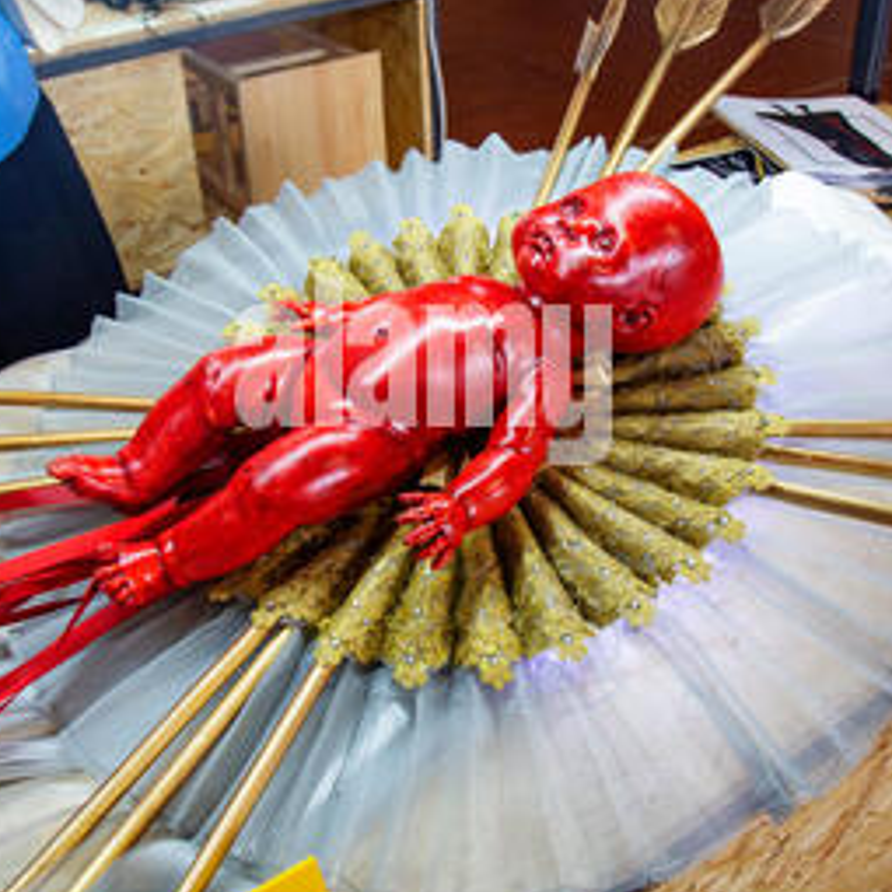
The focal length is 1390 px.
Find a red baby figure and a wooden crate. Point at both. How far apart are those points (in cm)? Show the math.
Red baby figure: pixel (407, 390), depth ~ 98.0 cm
Wooden crate: pixel (281, 113), depth ~ 250.4 cm
Difference in the image plane ~ 57.5 cm
Depth difference = 250.4 - 98.0 = 152.4 cm
Straight-line distance = sqrt(difference in the image plane**2 + depth difference**2) = sqrt(57.5**2 + 152.4**2) = 162.9 cm
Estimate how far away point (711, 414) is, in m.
1.068
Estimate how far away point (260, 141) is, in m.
2.506
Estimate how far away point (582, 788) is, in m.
0.909
